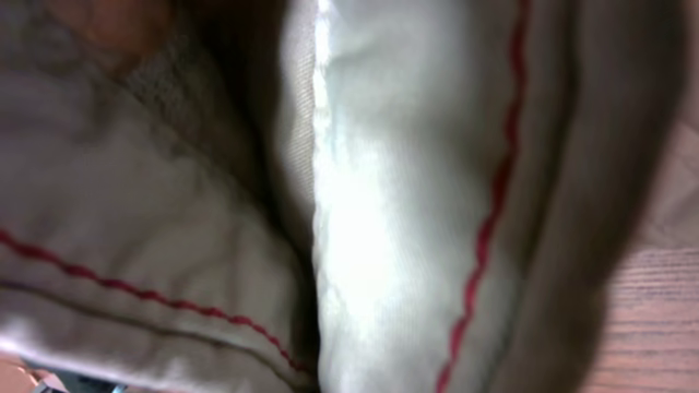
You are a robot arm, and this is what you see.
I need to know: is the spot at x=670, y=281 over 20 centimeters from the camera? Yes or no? No
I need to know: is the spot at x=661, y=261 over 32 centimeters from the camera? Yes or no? No
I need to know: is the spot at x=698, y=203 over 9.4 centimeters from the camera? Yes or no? Yes
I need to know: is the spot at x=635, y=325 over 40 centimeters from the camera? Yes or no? No
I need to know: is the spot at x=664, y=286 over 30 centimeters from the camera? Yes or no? No
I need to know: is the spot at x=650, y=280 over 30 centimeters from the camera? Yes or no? No
